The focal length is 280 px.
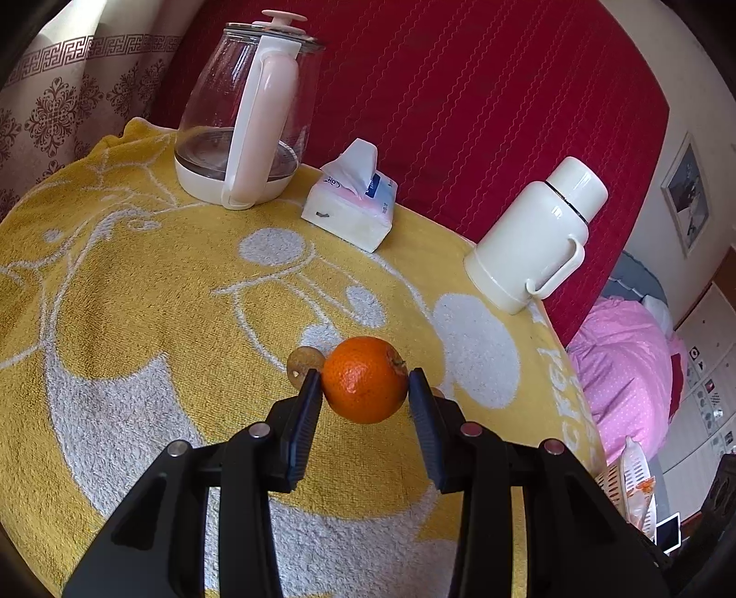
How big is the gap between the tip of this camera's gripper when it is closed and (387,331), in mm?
104

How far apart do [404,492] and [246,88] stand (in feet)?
0.98

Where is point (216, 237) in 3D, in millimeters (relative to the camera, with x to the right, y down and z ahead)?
(-127, -57, 215)

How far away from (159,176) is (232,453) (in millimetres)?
310

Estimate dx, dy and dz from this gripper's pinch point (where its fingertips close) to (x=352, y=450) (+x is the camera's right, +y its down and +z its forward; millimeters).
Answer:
(-7, 56, 28)

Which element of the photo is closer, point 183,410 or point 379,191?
point 183,410

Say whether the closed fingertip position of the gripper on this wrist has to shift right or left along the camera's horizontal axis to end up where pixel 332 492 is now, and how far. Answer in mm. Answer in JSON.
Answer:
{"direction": "left", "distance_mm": 18}

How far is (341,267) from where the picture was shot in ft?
0.87

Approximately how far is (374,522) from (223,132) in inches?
12.88

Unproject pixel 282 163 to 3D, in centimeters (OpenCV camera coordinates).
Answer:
(-8.8, -15.0, 26.7)

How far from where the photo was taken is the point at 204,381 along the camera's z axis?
141mm

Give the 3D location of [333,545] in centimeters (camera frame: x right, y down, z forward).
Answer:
(-1.7, 13.2, 11.2)

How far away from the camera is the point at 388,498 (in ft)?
0.48

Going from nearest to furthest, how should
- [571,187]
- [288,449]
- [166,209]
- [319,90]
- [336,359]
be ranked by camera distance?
[288,449] < [336,359] < [166,209] < [571,187] < [319,90]

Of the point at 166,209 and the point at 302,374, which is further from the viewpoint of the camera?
the point at 166,209

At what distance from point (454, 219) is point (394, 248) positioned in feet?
1.56

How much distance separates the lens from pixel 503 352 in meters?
0.30

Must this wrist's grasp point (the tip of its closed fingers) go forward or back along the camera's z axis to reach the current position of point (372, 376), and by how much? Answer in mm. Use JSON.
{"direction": "back", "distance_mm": 21}

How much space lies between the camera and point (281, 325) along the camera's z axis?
0.633 ft

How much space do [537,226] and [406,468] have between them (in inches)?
12.61

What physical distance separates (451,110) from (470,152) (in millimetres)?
126

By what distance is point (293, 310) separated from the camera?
0.664 ft

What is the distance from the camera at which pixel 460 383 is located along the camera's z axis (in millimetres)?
239

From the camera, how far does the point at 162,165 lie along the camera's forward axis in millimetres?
238

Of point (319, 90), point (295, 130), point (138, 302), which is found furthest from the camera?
point (319, 90)

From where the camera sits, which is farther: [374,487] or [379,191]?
[379,191]

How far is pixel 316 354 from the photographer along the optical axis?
0.17 m
